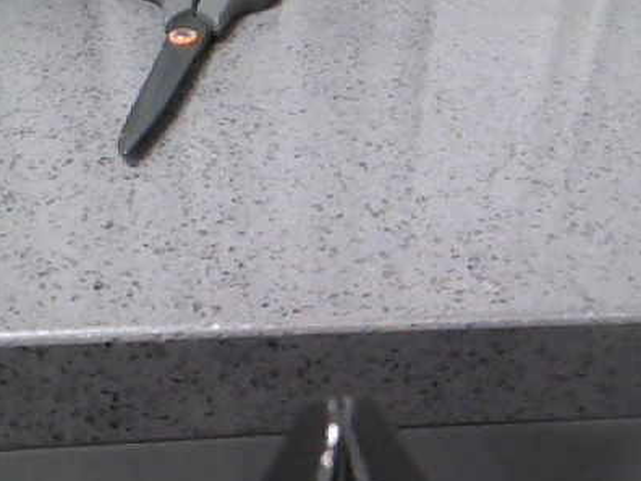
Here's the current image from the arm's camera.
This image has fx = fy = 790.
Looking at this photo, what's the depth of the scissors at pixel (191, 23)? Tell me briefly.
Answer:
The scissors at pixel (191, 23) is at a depth of 322 millimeters.
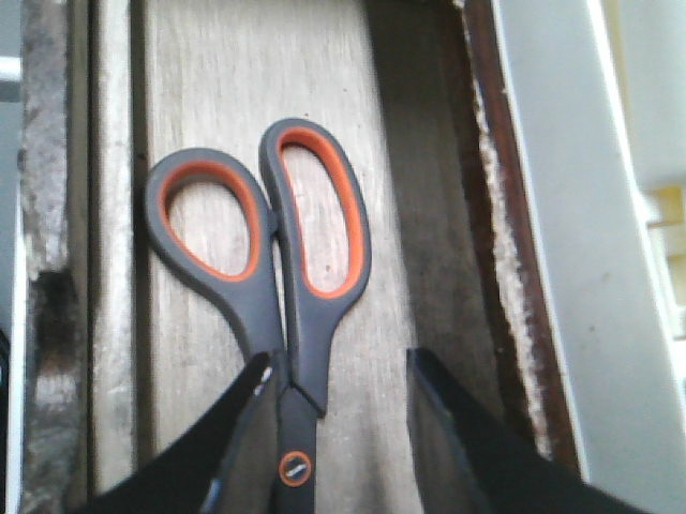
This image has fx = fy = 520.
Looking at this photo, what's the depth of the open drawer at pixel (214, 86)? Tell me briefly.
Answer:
The open drawer at pixel (214, 86) is at a depth of 195 millimeters.
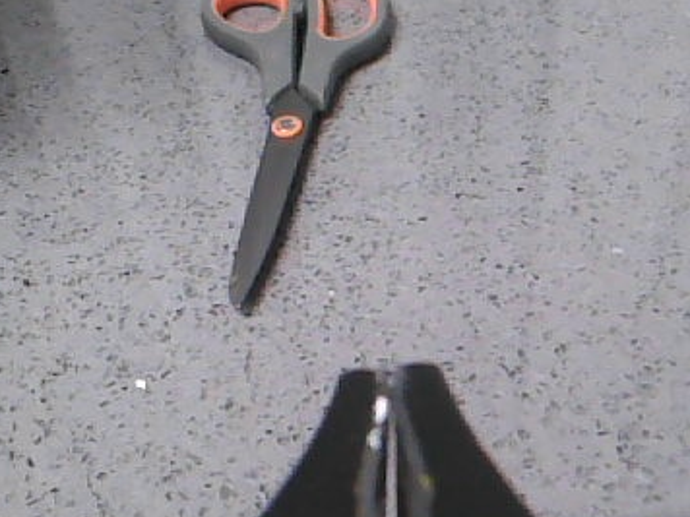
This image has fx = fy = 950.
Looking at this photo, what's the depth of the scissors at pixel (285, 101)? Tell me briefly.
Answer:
The scissors at pixel (285, 101) is at a depth of 345 millimeters.
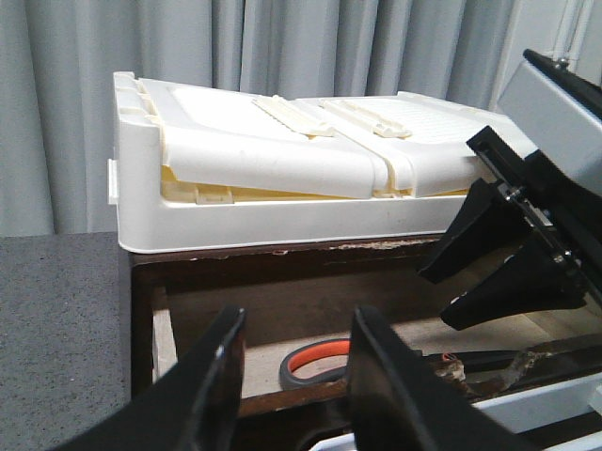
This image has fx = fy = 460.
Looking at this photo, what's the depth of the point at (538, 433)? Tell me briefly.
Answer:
The point at (538, 433) is at a depth of 256 millimeters.
